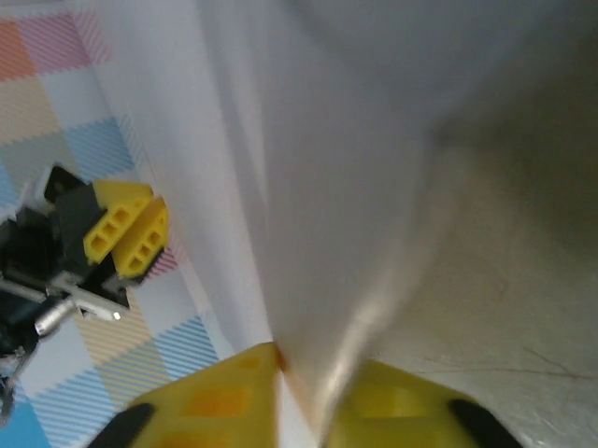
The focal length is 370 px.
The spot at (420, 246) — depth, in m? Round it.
0.08 m

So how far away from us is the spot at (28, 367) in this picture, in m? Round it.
0.51 m

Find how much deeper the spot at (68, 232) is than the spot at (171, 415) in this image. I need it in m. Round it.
0.18 m

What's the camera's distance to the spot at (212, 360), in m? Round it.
0.61 m

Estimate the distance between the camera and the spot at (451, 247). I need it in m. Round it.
0.07 m

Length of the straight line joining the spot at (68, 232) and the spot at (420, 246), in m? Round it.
0.24 m

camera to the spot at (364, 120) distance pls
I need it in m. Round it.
0.08 m

